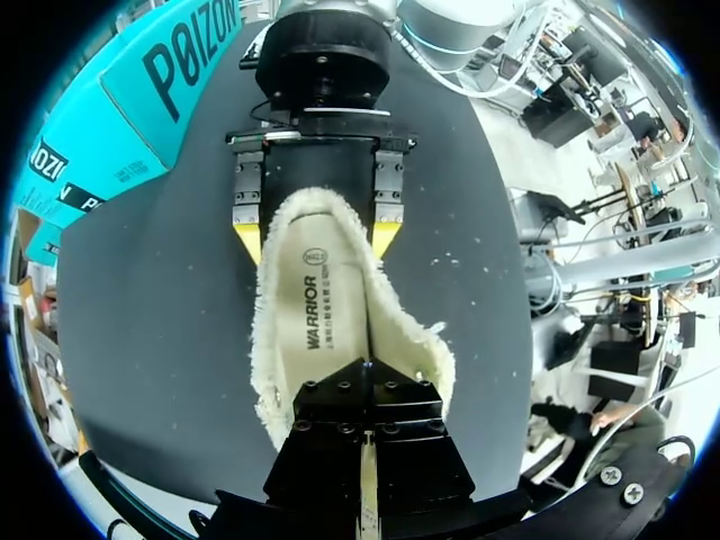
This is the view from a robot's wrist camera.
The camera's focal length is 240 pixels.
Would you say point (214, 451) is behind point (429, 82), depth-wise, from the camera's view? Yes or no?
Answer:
no
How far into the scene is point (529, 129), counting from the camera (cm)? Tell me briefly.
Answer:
133.2 cm from the camera.
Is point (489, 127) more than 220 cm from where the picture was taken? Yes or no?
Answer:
no
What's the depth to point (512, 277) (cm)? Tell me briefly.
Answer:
23.7 cm, roughly.
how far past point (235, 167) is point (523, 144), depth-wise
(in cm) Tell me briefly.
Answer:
Roughly 122.6 cm.
